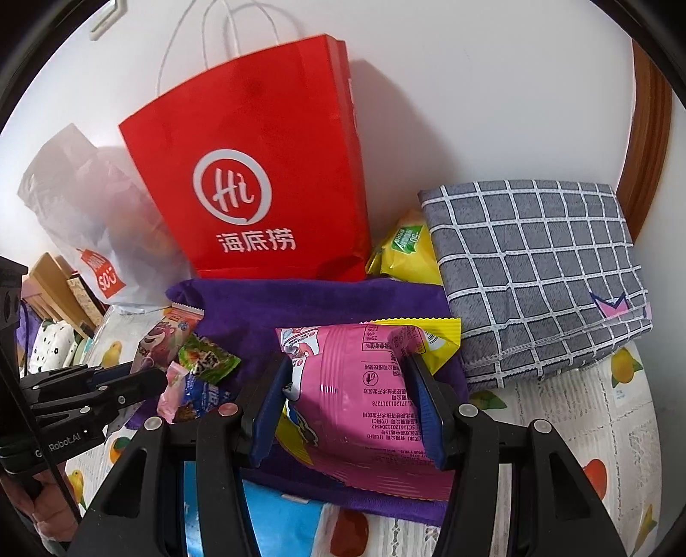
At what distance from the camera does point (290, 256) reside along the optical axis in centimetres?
27.6

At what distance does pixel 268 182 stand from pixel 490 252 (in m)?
0.233

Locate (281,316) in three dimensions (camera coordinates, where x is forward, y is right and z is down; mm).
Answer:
(300, -77, 29)

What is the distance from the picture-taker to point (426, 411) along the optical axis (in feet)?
0.272

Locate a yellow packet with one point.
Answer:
(432,338)

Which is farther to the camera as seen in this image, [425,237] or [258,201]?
[425,237]

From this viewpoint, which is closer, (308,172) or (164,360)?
(164,360)

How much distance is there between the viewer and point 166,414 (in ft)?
0.681

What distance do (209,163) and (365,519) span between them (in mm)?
331

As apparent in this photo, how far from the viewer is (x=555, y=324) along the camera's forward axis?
207 millimetres

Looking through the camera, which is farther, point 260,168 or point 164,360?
point 260,168

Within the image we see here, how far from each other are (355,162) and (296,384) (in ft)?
0.680

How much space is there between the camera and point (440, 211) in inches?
10.83

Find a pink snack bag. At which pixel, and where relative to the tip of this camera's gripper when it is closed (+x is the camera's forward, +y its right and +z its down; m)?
(360, 397), offset (-0.039, 0.003, 0.002)

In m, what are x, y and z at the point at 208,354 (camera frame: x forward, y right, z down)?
(0.243, -0.145, 0.066)

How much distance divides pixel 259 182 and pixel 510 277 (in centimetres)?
26.1

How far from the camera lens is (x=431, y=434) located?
0.247 ft

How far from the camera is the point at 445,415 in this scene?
0.074 meters

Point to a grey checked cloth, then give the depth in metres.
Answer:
(536, 266), 0.242 metres

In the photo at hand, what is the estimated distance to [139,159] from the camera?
0.603 feet
